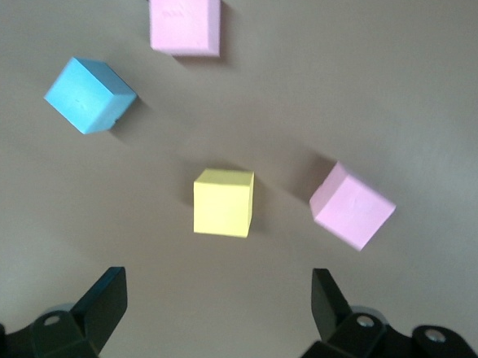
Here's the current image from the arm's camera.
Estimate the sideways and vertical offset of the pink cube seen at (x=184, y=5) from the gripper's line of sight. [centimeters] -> left by 4.4; up by 20.8
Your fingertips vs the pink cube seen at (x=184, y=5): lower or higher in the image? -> lower
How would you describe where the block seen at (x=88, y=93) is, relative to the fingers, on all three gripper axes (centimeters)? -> left by 15.4; up by 12.6; forward by 19.0
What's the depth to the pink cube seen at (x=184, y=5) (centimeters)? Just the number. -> 31.0
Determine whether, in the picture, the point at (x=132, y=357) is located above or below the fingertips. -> below
